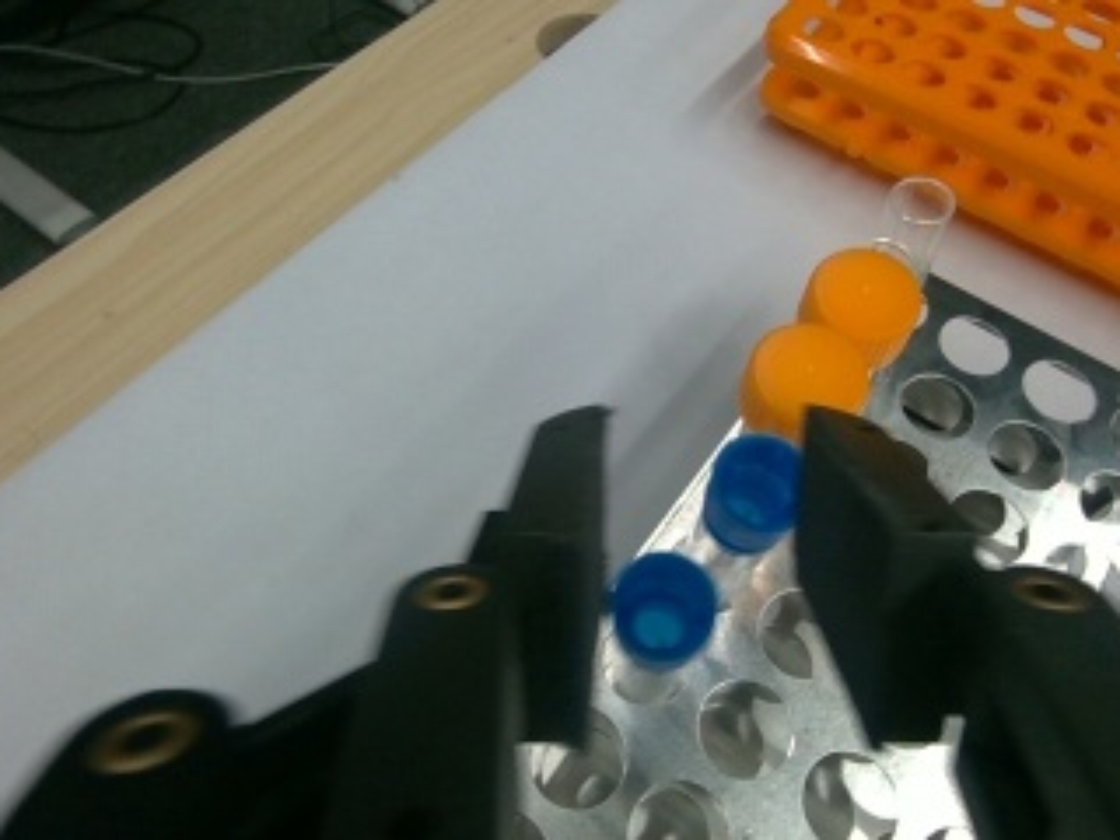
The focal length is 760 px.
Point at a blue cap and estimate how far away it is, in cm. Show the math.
Position in the image: (750, 512)
Edge pixels: (746, 552), (755, 437)
Apparent size = sqrt((755 - 746)^2 + (552 - 437)^2) = 115 px
Real size: about 1.6 cm
Depth = focal length * real size / apparent size = 760 * 1.6 / 115 = 10.6 cm
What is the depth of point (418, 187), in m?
0.319
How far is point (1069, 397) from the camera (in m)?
0.194
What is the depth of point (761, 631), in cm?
16.0
